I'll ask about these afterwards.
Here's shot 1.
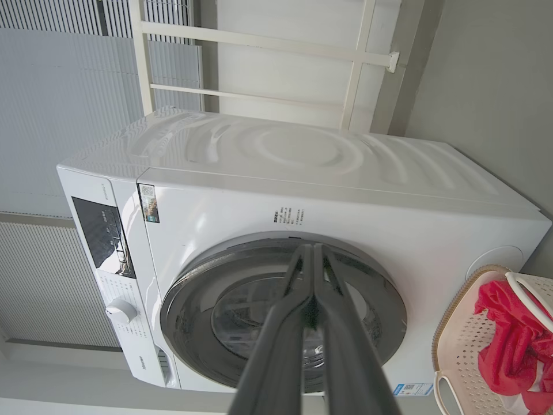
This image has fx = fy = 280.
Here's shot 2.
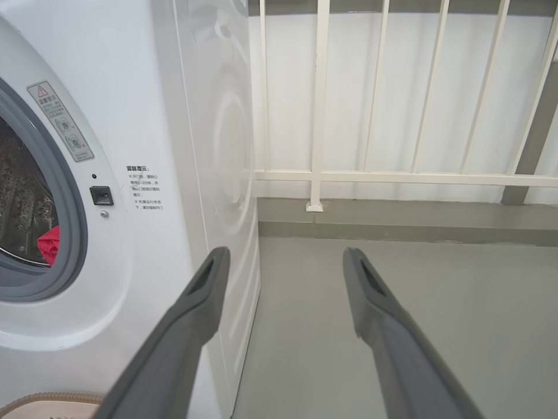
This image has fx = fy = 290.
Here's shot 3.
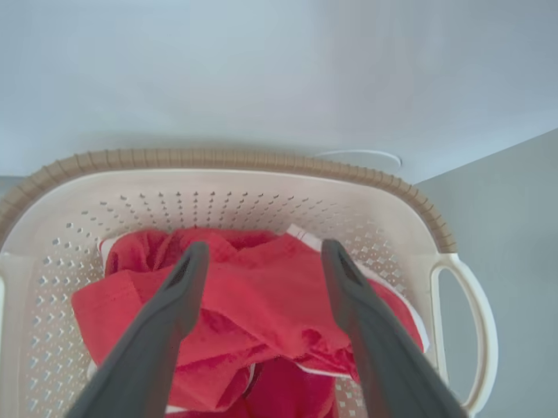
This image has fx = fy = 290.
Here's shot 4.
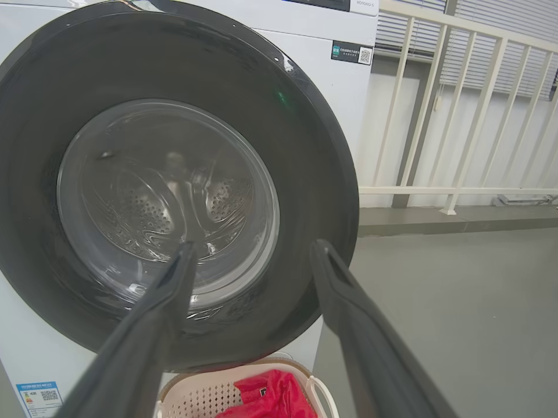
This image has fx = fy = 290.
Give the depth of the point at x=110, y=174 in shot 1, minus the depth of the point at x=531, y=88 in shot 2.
-0.699m.
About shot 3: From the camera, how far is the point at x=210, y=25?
0.109m.
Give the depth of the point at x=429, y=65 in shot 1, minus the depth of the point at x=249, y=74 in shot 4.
0.768m.
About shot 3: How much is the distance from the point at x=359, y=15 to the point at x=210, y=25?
0.057m.
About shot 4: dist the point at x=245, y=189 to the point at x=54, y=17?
0.337m.
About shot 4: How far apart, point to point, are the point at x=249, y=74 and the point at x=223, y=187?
0.210m.
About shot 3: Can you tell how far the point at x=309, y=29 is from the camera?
0.115m.
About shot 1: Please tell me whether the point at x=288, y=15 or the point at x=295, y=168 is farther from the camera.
The point at x=288, y=15.
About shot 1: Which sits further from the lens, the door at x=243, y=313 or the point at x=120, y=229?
The door at x=243, y=313.
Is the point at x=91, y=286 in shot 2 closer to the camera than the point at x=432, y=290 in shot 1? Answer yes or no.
Yes.
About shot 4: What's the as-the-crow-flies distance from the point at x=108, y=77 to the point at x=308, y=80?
0.229m.
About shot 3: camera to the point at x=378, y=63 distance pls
0.140m.
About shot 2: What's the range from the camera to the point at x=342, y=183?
1.411m.
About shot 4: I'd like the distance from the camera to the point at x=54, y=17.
0.317m.
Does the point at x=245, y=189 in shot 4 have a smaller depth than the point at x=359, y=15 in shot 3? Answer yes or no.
No.
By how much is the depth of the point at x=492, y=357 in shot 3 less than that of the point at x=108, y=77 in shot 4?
0.174m.
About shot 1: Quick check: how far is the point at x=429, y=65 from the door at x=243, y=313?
1.135m.
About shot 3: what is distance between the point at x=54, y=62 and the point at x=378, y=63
0.145m.
